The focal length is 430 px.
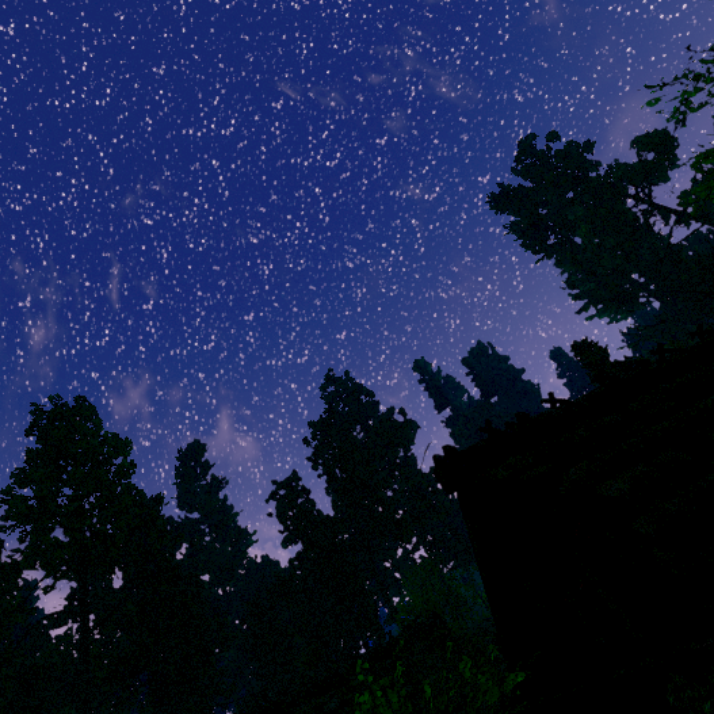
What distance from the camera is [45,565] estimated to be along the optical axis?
1686 inches

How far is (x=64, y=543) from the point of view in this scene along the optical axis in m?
47.2

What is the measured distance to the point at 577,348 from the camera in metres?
48.9

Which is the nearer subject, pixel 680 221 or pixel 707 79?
pixel 707 79

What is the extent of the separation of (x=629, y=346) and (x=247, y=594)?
80.7m

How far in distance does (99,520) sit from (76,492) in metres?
7.43

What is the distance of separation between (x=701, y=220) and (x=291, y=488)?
233 ft

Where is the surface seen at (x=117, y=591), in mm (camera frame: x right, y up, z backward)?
(-35737, -34610, -65036)

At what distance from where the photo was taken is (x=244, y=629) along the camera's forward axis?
3030 inches

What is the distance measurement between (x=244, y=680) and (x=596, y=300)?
8783cm

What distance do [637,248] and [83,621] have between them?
94.0 meters

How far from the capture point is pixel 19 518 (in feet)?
152

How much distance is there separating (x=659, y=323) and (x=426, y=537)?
53514mm

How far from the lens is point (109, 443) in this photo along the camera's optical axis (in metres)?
57.4

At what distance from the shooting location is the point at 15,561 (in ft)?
148

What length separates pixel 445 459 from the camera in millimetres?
9665

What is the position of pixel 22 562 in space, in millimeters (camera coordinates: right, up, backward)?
(-34733, -21230, -44649)

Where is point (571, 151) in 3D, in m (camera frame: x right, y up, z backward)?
(37.61, 36.49, -76.29)

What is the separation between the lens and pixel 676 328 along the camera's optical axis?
76535 millimetres
